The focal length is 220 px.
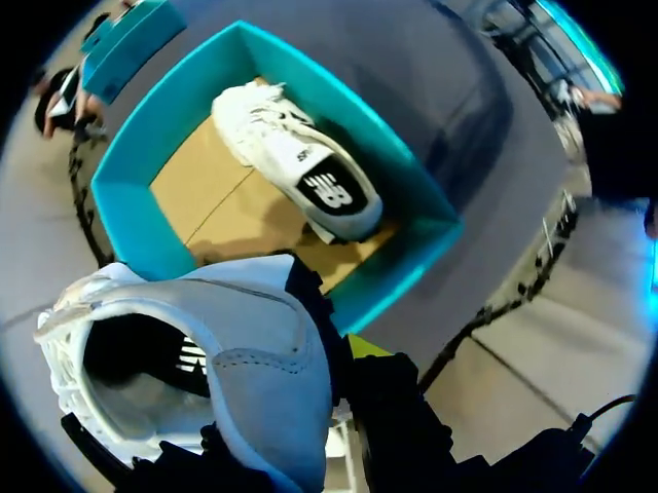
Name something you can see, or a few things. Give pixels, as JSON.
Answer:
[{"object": "lifted shoe", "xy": [238, 348]}]

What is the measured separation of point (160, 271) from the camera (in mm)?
219

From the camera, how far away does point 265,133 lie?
203 mm

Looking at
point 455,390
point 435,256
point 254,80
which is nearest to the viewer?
point 435,256

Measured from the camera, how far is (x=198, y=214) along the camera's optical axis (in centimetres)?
29.8

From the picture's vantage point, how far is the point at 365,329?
337 mm

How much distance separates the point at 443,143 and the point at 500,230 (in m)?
0.199

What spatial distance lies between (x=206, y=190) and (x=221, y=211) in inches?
1.78

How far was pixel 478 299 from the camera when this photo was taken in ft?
1.105

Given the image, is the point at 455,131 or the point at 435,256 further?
the point at 455,131

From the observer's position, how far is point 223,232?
30.3cm

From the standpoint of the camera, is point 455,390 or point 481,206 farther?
point 455,390

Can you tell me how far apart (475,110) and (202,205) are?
0.536 metres

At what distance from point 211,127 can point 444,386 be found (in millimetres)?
1543

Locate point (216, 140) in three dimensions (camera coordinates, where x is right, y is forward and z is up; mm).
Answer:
(-178, 284, 180)

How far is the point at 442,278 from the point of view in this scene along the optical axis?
328 mm

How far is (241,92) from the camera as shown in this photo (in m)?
0.212

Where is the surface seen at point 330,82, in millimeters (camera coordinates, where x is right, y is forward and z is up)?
(3, 156, 156)
